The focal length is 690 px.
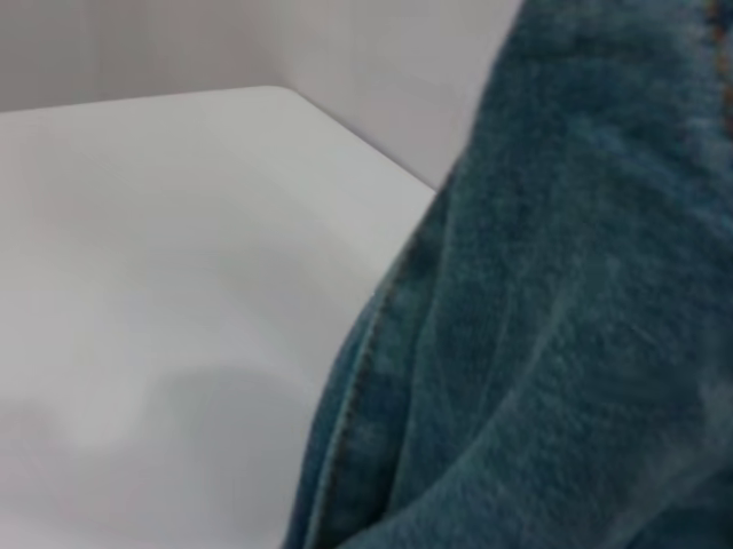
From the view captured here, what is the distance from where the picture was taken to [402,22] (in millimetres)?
528

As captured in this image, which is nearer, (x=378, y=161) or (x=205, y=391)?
(x=205, y=391)

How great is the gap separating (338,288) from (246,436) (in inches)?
4.90

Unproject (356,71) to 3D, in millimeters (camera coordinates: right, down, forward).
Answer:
(-15, -175, 594)

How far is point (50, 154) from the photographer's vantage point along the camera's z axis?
1.774 ft

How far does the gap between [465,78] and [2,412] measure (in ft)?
1.122

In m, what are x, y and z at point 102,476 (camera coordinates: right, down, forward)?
(-0.113, 0.084, 0.292)

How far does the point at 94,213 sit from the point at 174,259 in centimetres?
8.1

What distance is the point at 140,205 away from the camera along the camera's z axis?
1.583 feet

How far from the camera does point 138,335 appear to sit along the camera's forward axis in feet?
1.205

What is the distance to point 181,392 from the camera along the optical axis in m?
0.336

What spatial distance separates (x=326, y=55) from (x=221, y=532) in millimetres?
458

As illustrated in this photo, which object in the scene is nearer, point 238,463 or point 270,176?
point 238,463

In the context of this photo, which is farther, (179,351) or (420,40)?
(420,40)

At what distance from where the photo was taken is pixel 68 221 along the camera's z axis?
0.457 meters

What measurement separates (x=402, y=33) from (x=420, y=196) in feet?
0.411

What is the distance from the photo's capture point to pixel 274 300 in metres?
0.402

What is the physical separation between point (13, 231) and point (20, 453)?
0.638 feet

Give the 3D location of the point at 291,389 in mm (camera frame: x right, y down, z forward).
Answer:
(-41, 56, 343)

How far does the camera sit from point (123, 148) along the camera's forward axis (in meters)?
0.560

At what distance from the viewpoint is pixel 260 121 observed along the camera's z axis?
0.626 metres
